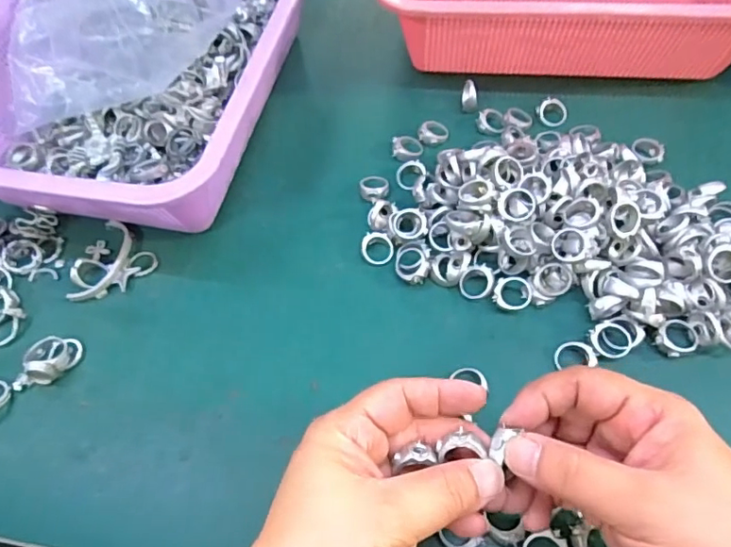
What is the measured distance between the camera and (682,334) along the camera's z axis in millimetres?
317

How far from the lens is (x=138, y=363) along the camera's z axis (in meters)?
0.33

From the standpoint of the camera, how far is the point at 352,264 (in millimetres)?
356

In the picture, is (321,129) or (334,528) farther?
(321,129)

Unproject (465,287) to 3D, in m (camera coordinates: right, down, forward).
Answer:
(0.065, 0.009, 0.345)

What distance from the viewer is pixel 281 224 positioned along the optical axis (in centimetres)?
37.6

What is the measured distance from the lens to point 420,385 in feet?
0.78

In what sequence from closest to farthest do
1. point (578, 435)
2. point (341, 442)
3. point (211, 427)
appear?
point (341, 442)
point (578, 435)
point (211, 427)

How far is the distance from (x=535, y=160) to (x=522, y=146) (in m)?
0.02

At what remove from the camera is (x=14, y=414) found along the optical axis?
12.44 inches

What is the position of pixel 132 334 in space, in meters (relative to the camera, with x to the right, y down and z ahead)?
(-0.146, 0.038, 0.334)

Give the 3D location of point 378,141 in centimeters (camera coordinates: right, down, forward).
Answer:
(1.0, -10.3, 41.5)

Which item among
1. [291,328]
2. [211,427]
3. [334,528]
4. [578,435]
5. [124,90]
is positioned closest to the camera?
[334,528]

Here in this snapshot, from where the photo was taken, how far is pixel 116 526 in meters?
0.28

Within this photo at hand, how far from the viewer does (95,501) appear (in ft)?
0.95

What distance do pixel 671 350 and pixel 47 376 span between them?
0.37 metres

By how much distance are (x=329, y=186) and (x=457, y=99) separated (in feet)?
0.44

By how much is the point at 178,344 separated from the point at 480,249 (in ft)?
0.66

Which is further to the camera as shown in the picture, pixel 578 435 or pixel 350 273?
pixel 350 273

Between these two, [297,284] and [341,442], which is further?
[297,284]

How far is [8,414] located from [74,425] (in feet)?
0.14

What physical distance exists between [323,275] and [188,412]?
0.12 m

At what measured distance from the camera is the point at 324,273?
0.35 metres
